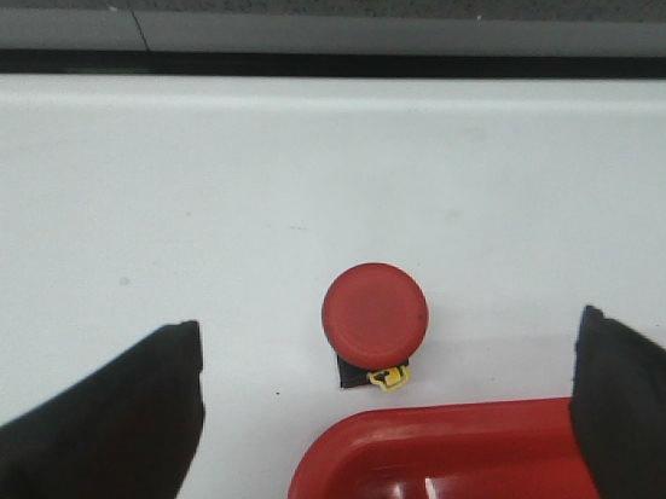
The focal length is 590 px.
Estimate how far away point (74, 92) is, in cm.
31.5
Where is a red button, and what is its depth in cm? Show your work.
Location: (375, 308)
Edge pixels: (375, 263), (375, 369)
Size in pixels = 369 - 263 = 106 px
Physical size ~ 3.7 cm
Distance = focal length * physical size / size in pixels = 590 * 3.7 / 106 = 20.6 cm
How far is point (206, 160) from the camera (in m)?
0.308
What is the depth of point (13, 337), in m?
0.267
